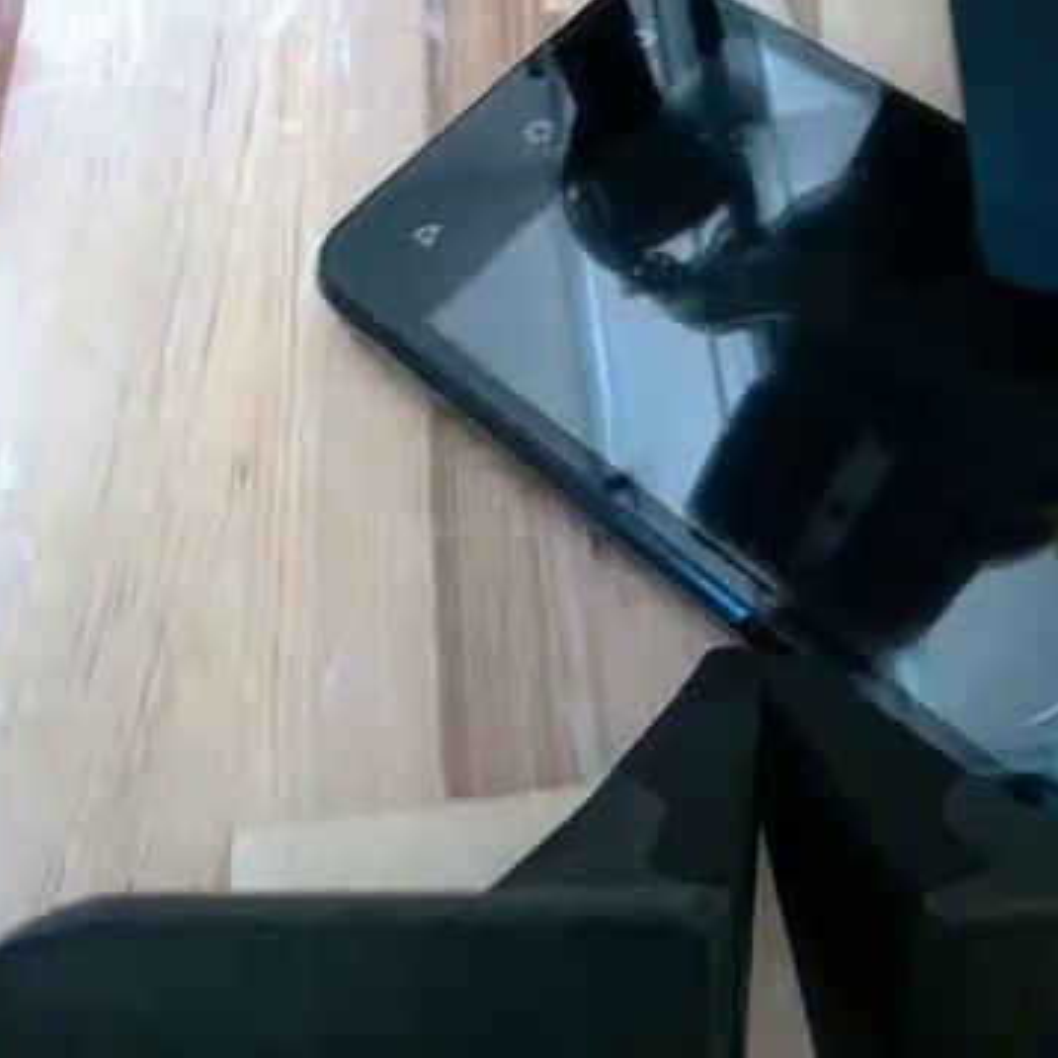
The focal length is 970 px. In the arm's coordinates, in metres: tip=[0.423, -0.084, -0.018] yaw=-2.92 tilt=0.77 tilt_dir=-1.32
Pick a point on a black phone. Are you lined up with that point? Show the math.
Black phone: at (626, 262)
Where the gripper would land, going straight down: (762, 705)
Offset right in the picture: about -0.017 m
Offset up in the picture: about 0.063 m
Picture right, in the arm's axes = (cos(yaw), sin(yaw)) = (cos(-2.92), sin(-2.92)) = (-0.976, -0.220)
Picture up, in the arm's axes = (-sin(yaw), cos(yaw)) = (0.220, -0.976)
Move = offset right * picture right + offset up * picture up = -0.017 * (-0.976, -0.220) + 0.063 * (0.220, -0.976) = (0.030, -0.058) m
Goal = tip + move = (0.423, -0.084) + (0.030, -0.058) = (0.453, -0.142) m
Distance to move = sqrt(0.030^2 + (-0.058)^2) = 0.065 m
Lined up (within 0.02 m)? 0.065 >= 0.02, so no
